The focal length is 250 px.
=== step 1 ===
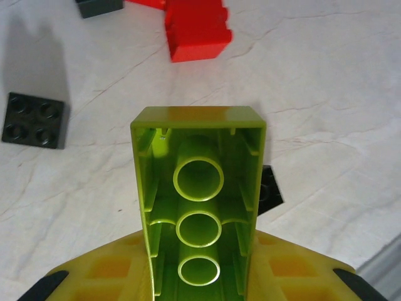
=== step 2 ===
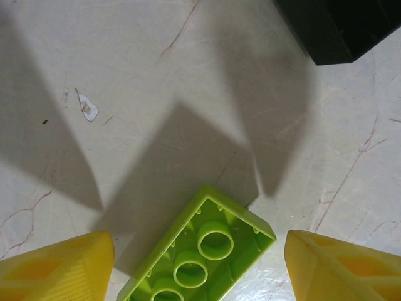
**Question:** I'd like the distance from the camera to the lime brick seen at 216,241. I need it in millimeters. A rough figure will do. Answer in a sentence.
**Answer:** The camera is separated from the lime brick seen at 216,241 by 93 mm.

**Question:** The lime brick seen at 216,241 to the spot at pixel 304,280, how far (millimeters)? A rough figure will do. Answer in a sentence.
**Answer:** The Euclidean distance from the lime brick seen at 216,241 to the spot at pixel 304,280 measures 32 mm.

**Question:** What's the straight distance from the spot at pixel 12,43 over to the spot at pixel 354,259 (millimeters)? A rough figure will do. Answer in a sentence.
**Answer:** The distance separating the spot at pixel 12,43 and the spot at pixel 354,259 is roughly 126 mm.

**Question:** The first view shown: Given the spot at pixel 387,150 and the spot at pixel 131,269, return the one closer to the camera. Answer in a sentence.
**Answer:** Of the two, the spot at pixel 387,150 and the spot at pixel 131,269, the one nearest the camera is the spot at pixel 131,269.

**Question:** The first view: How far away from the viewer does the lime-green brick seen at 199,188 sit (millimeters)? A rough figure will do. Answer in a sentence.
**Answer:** The range from the camera to the lime-green brick seen at 199,188 is 71 mm.

